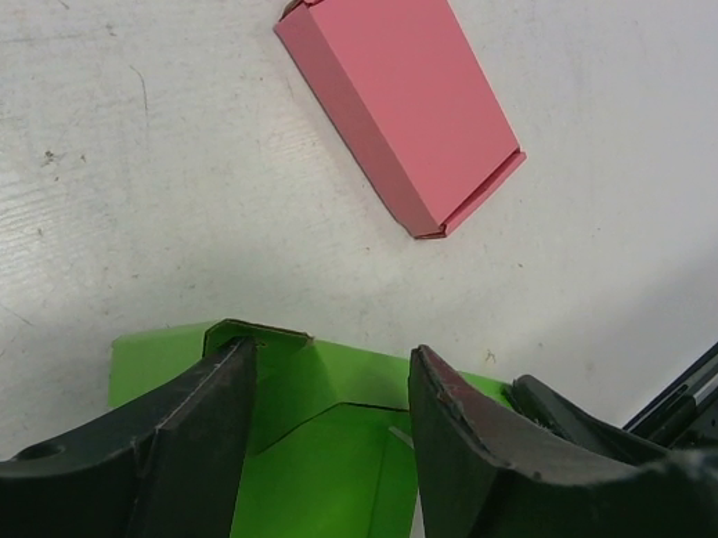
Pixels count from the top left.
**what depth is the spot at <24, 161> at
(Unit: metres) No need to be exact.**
It's roughly 0.20 m from the lens.

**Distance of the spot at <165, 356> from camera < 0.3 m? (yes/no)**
Yes.

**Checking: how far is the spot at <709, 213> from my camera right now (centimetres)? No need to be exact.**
Maybe 48 cm.

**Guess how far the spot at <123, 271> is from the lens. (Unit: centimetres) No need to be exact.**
I'd estimate 21 cm.

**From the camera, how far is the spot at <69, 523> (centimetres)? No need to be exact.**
Somewhere near 5 cm.

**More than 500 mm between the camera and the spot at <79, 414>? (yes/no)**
No.

